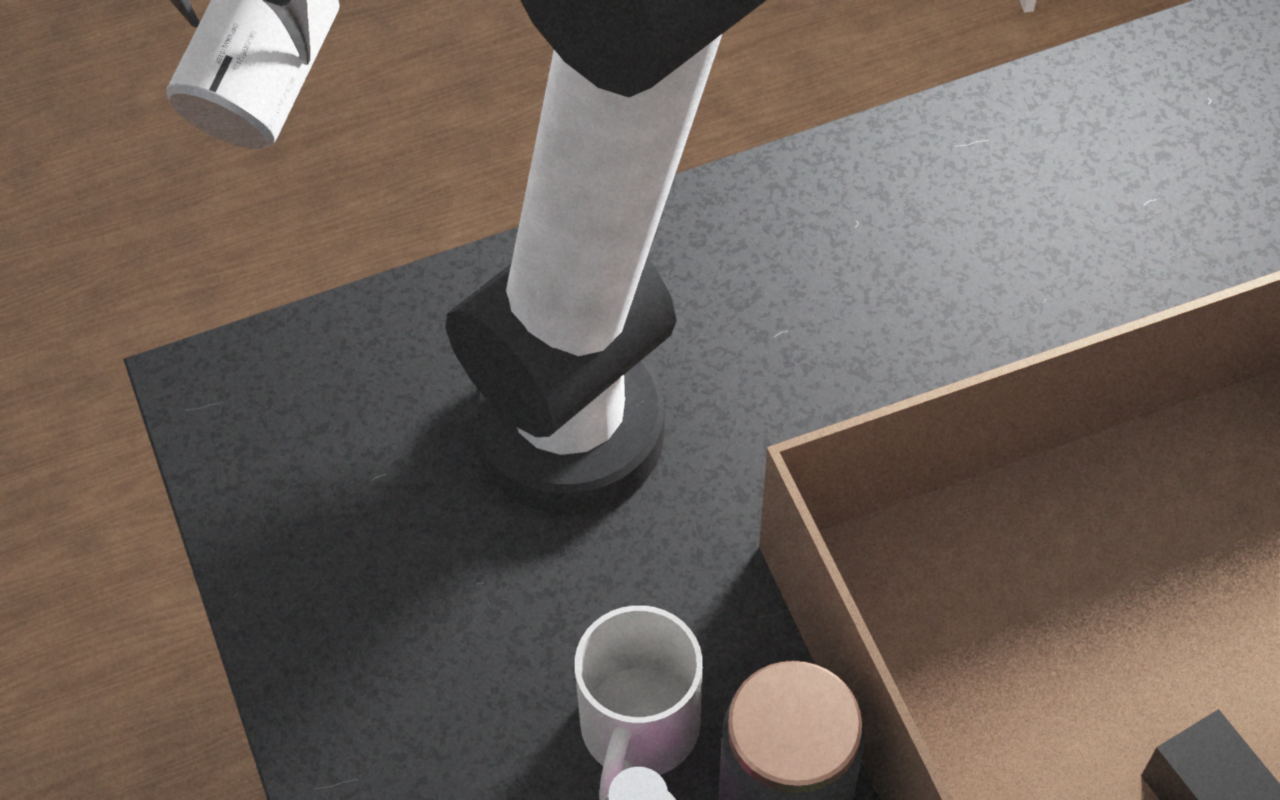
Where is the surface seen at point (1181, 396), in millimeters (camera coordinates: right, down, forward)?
(350, -2, 1241)

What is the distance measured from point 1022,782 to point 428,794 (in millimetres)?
344

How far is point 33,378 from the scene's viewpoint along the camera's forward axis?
7.910 ft

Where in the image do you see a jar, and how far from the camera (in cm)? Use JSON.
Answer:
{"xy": [791, 737], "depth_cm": 101.1}

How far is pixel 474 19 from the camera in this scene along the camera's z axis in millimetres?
2731

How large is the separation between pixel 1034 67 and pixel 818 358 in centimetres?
30.8

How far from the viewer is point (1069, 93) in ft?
4.584

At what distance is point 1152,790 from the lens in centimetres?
110.8

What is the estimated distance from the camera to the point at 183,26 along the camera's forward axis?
2.731 meters

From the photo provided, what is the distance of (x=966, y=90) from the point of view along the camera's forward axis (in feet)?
4.594

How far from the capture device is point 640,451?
1.198 metres

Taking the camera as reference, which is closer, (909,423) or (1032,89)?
(909,423)

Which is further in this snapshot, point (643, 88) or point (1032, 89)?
point (1032, 89)

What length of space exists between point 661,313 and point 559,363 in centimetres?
7.5

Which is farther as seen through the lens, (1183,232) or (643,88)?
(1183,232)

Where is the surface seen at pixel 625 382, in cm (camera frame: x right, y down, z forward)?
(-0.9, -1.1, 122.6)

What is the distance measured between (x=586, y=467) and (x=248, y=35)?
1.124 ft

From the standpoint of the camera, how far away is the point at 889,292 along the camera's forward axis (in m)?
1.304
